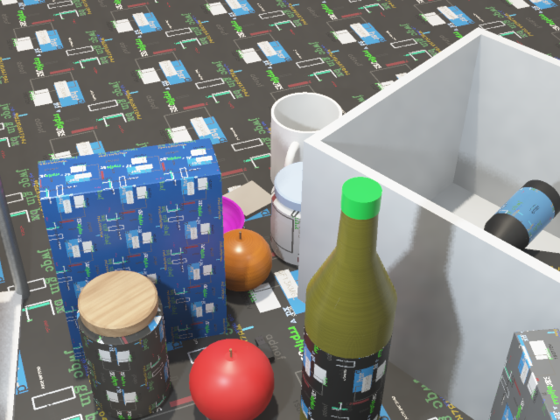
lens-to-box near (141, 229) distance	81 cm
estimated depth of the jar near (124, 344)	77 cm
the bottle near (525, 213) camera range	90 cm
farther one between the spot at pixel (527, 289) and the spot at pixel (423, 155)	The spot at pixel (423, 155)
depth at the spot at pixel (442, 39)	140 cm
